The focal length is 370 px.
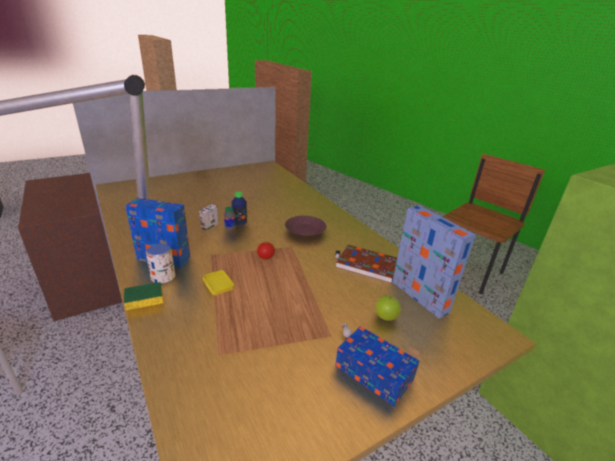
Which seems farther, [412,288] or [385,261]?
[385,261]

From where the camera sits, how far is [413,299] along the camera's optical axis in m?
1.170

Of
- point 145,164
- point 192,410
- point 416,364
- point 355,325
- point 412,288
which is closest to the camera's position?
point 192,410

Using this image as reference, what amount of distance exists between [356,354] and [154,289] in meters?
0.626

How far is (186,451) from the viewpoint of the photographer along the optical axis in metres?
0.724

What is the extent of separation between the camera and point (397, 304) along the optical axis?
1.053m

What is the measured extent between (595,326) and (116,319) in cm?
237.3

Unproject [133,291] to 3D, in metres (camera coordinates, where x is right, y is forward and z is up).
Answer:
(-0.513, 1.082, -0.181)

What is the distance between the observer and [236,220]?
1.526 meters

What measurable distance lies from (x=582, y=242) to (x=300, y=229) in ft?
3.417

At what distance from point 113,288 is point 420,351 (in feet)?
6.451

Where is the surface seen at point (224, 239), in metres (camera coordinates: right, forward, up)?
(-0.324, 1.430, -0.034)

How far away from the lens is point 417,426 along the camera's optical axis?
1.709m

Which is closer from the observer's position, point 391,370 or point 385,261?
point 391,370

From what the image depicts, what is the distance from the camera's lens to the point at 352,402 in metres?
0.837

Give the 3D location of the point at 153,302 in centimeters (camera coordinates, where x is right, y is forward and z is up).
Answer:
(-45.3, 107.8, -21.2)

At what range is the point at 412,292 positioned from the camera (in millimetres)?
1170

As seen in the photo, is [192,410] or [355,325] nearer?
[192,410]

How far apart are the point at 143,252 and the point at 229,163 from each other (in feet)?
3.270

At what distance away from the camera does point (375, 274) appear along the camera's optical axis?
1252 mm

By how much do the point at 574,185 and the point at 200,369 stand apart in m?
1.370

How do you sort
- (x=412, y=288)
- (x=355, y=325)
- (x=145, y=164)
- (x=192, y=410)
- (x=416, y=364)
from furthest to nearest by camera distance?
(x=145, y=164) > (x=412, y=288) > (x=355, y=325) > (x=416, y=364) > (x=192, y=410)

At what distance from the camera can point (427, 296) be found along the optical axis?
1118mm
